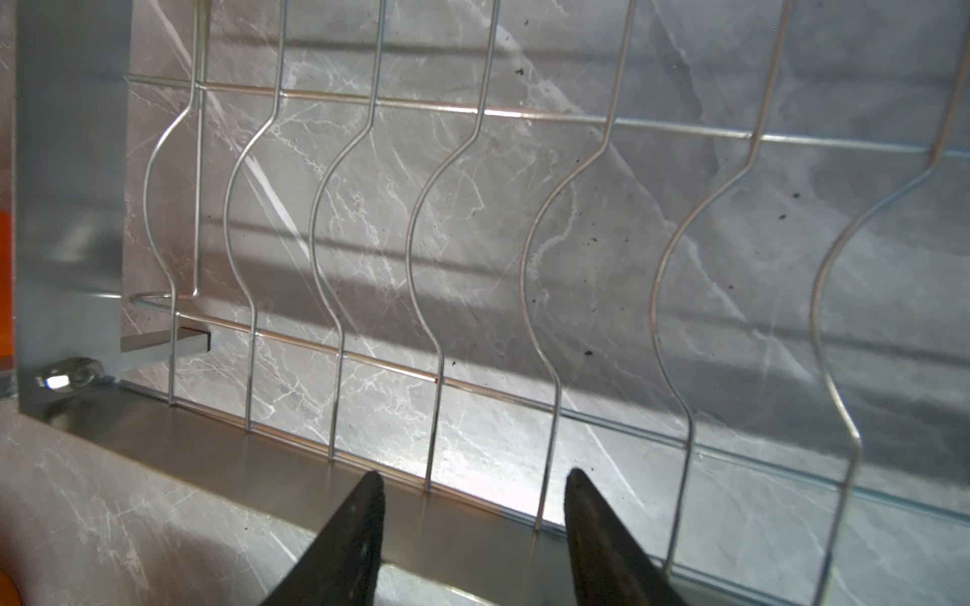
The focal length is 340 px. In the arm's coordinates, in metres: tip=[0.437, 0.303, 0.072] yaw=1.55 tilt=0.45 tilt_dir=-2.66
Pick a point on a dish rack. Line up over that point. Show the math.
Dish rack: at (72, 360)
Spot straight below the gripper: (507, 405)
Gap right in the image ≈ -0.164 m
Gap up in the image ≈ 0.023 m
Image right, in the arm's axes = (cos(yaw), sin(yaw)) = (cos(1.55), sin(1.55)) = (0.021, 1.000)
Image up, in the arm's axes = (-sin(yaw), cos(yaw)) = (-1.000, 0.021)
Move = gap right × image right + gap up × image up = -0.164 × (0.021, 1.000) + 0.023 × (-1.000, 0.021) = (-0.026, -0.164) m
Goal = tip + move = (0.437, 0.303) + (-0.026, -0.164) = (0.411, 0.139) m
Length of the move = √((-0.026)² + (-0.164)²) = 0.166 m
Lined up before moving (within 0.02 m)? 0.166 ≥ 0.02, so no
